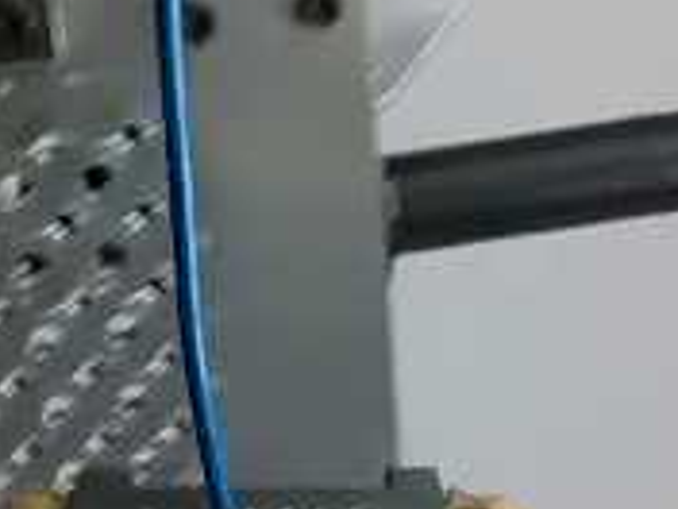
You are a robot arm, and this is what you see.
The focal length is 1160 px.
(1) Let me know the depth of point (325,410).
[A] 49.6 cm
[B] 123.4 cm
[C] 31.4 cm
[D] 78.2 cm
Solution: C
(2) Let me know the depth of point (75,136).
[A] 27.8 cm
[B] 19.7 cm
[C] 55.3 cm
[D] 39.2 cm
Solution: A
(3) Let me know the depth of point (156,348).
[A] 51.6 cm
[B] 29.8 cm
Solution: B
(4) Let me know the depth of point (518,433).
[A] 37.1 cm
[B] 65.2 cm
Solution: A
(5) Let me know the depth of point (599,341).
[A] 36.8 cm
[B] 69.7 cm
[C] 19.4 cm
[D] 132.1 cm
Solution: A
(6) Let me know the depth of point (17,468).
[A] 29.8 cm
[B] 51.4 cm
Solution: A
